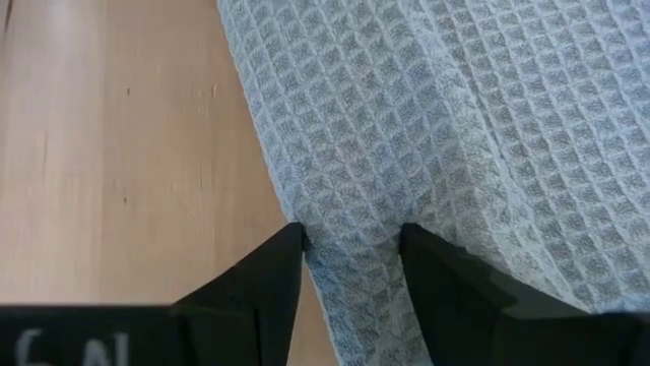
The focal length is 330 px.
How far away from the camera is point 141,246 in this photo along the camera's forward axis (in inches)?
4.51

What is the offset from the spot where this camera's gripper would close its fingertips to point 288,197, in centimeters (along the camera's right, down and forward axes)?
(-2.3, -1.3, 0.0)

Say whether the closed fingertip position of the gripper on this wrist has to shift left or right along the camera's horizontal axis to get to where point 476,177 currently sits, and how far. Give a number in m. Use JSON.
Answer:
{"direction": "right", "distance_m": 0.035}

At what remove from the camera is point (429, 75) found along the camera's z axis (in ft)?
0.344

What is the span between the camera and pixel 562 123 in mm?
107

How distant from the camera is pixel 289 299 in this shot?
8.5 centimetres

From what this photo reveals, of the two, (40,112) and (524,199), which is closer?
(524,199)

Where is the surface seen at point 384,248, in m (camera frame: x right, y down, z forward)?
(0.019, 0.021, 0.105)

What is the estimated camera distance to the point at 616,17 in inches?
4.26

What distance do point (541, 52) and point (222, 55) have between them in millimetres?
112

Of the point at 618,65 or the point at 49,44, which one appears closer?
the point at 618,65

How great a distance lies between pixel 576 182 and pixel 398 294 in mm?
67

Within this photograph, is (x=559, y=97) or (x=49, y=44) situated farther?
(x=49, y=44)

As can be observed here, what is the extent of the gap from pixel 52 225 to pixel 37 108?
0.048 m

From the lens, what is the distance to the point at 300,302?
0.107 meters

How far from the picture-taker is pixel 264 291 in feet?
0.217

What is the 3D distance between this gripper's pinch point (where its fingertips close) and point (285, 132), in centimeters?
4.3

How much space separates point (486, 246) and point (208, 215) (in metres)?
0.089

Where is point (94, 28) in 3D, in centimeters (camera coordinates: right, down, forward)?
(-9.2, -6.1, 13.1)

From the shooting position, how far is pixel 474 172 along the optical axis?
99mm

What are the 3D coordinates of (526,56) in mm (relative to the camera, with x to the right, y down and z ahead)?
(68, -43, 112)

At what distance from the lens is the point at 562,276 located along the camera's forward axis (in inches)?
3.99

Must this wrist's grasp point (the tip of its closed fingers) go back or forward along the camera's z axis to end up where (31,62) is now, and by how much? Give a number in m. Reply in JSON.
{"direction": "forward", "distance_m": 0.024}

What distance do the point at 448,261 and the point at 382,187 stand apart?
0.113ft
